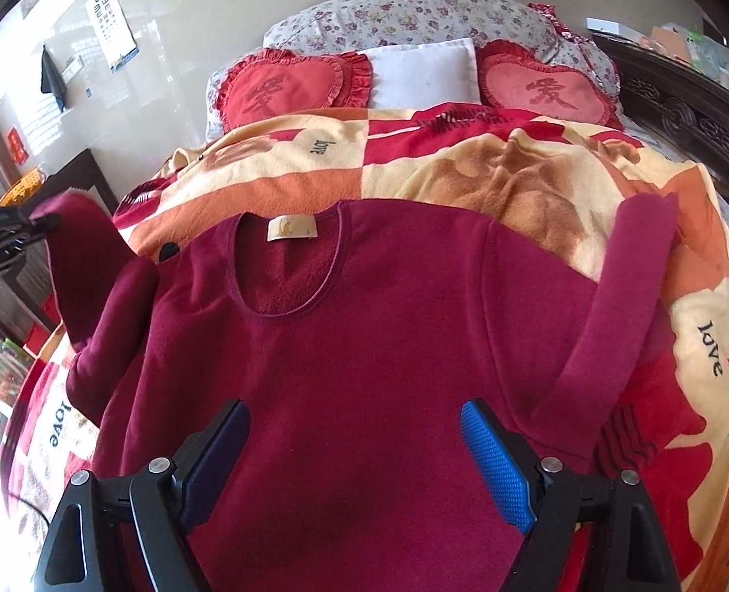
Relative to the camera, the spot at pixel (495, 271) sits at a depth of 19 cm.
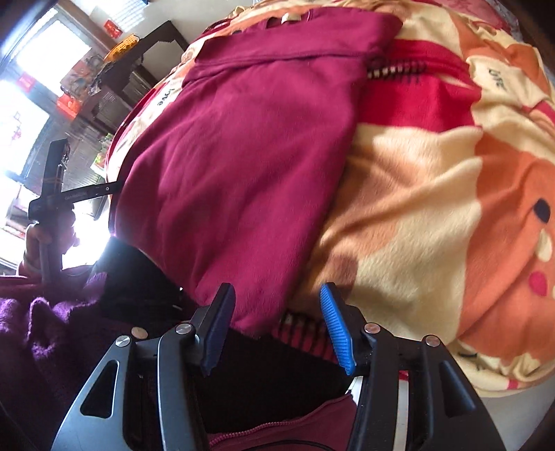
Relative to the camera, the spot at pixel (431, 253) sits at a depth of 11 cm.
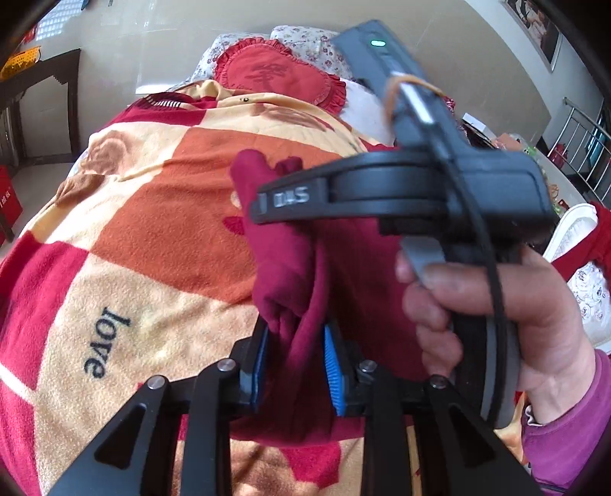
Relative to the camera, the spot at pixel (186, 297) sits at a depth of 17 cm.
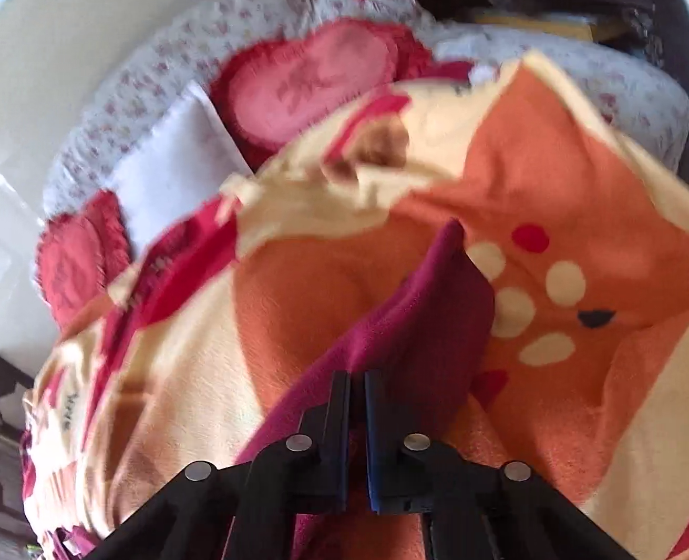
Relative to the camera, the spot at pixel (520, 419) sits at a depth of 11 cm.
